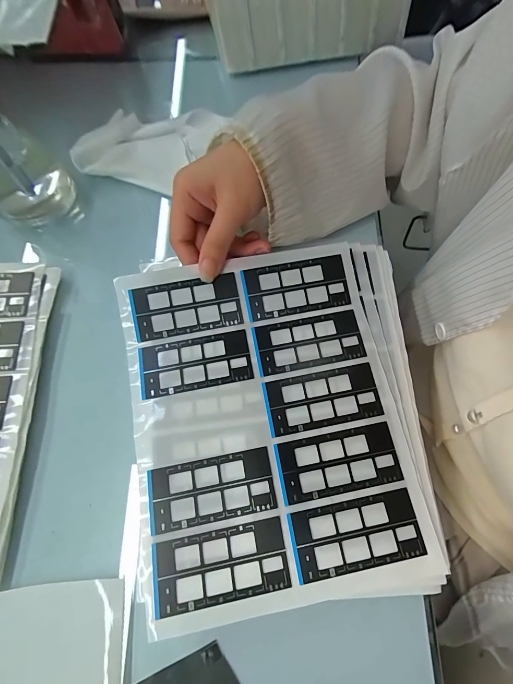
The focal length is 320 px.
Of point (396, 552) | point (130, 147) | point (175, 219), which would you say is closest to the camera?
point (396, 552)

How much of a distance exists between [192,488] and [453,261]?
0.285m

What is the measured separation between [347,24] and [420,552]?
54.7 cm

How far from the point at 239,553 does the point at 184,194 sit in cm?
26.8

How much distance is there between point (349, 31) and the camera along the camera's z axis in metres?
0.427

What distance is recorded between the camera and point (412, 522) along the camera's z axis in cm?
19.3

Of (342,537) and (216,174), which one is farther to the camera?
(216,174)

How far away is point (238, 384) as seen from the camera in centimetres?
25.8

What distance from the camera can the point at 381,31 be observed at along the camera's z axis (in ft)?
1.410

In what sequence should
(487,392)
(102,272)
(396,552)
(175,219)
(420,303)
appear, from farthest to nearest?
1. (102,272)
2. (420,303)
3. (175,219)
4. (487,392)
5. (396,552)

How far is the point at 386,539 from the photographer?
0.190m

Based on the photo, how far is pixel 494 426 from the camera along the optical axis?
0.728ft

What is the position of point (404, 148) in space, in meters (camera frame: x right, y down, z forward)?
(0.150, -0.182, 0.336)

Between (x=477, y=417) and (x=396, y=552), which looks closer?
(x=396, y=552)

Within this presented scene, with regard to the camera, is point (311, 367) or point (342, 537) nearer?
point (342, 537)

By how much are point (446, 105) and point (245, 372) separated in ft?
0.969

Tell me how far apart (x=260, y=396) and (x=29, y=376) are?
0.192m

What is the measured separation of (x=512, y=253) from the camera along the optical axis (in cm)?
20.7

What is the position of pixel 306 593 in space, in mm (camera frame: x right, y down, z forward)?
(33, 168, 181)

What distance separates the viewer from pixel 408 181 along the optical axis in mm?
344

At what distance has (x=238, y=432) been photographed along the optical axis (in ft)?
0.790

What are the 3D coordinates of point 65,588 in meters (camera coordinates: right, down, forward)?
(-0.134, 0.179, 0.217)

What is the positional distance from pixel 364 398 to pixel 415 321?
0.145 m
